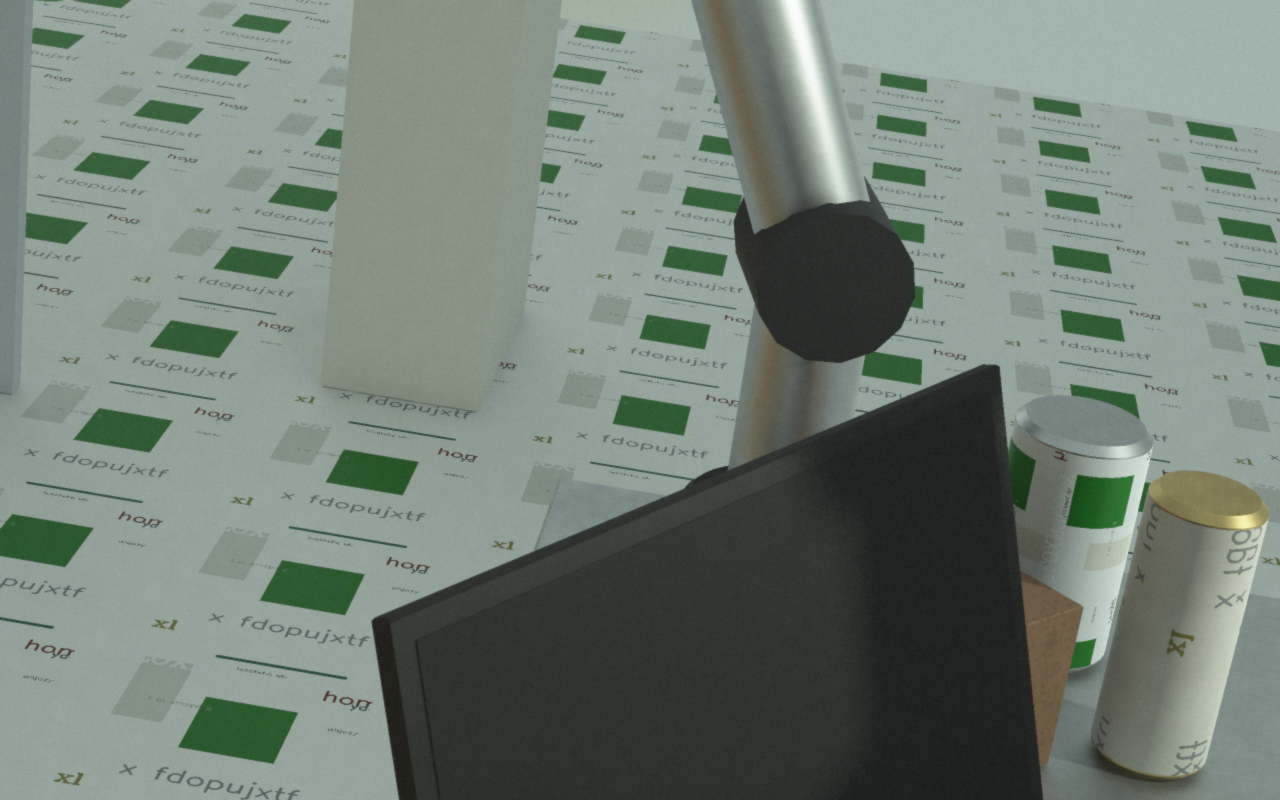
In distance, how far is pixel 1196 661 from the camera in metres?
1.083

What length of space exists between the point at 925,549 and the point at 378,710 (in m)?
1.850

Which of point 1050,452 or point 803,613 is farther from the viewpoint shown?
point 1050,452

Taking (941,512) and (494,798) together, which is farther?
(941,512)

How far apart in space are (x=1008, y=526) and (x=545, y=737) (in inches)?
11.04

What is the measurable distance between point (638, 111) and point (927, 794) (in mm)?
4081

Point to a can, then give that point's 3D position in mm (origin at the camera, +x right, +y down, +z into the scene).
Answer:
(1078, 503), at (205, 48, 1150)

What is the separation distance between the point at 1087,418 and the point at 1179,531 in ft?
0.393

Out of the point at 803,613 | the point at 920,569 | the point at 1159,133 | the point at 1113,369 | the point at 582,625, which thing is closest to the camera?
the point at 582,625

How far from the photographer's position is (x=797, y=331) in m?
1.161

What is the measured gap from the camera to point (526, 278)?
12.570 feet

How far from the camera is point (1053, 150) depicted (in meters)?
5.092

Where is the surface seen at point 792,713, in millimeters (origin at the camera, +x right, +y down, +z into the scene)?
(54, 112, 876)

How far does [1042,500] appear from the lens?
1.156m

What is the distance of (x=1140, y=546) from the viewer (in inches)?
42.72

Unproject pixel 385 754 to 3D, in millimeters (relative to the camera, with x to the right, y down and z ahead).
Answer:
(-273, 381, 2642)

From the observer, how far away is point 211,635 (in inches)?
111.22

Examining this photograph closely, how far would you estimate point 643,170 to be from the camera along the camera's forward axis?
461.1cm
